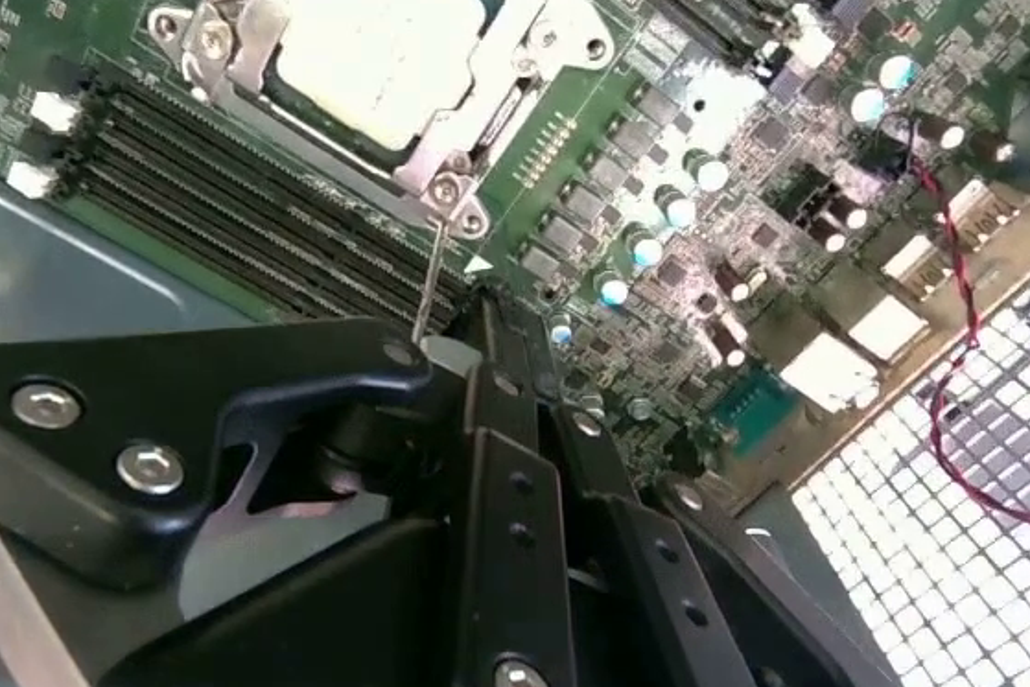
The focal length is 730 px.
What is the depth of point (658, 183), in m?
0.20
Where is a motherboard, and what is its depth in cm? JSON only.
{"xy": [660, 139], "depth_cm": 19.8}
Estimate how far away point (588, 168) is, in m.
0.20
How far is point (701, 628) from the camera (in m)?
0.08
